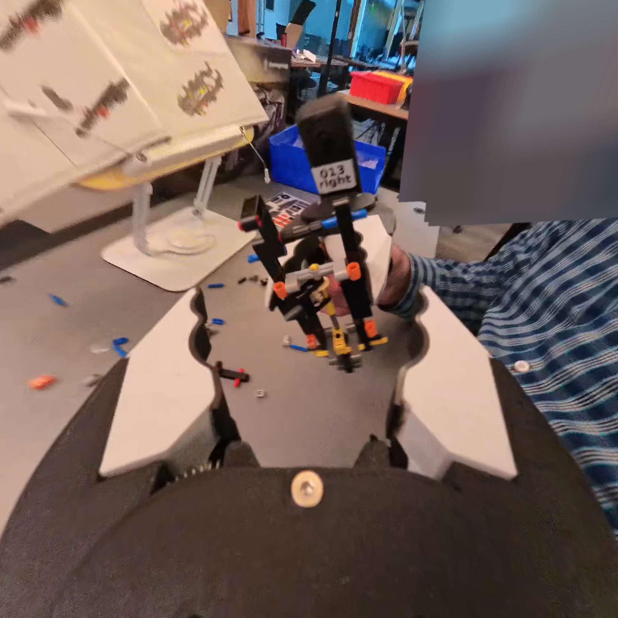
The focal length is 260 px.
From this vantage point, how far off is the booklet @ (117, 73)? 10.3 inches.
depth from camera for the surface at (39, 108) 9.0 inches.
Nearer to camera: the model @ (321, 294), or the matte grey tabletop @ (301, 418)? The model.
